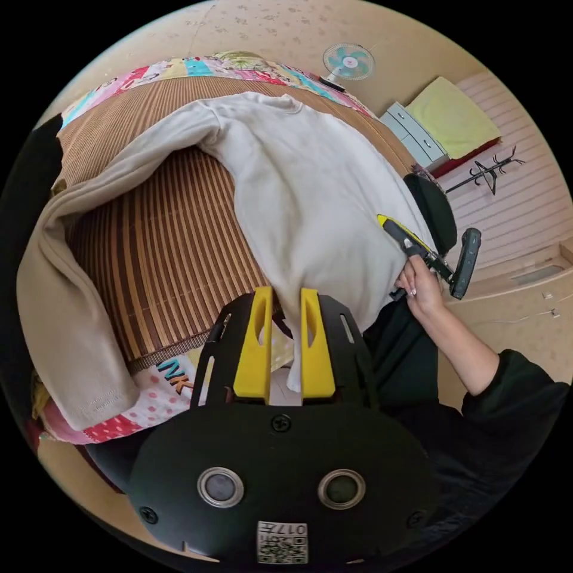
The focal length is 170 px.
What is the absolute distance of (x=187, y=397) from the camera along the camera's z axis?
215 millimetres

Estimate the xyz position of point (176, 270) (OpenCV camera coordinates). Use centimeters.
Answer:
(-17.2, -3.5, 22.1)

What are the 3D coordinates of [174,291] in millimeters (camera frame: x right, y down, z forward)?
(-169, -3, 214)

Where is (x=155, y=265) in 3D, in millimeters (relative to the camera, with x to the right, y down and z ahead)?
(-206, -43, 207)

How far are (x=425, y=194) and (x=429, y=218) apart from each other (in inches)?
5.16

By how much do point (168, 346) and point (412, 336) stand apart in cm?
64.9

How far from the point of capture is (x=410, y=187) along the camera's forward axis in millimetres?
612

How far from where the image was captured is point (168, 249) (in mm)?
220

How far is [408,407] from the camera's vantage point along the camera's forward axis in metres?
0.377

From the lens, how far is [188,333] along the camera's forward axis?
0.697 ft

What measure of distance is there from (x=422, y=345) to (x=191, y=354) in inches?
25.61

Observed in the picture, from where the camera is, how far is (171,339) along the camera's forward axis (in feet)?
0.656

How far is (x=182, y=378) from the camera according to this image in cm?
20.7

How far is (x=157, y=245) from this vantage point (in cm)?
21.3

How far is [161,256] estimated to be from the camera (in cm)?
21.3

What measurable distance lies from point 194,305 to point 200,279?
0.040 meters

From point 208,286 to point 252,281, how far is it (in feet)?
0.232

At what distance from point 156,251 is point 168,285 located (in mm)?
62
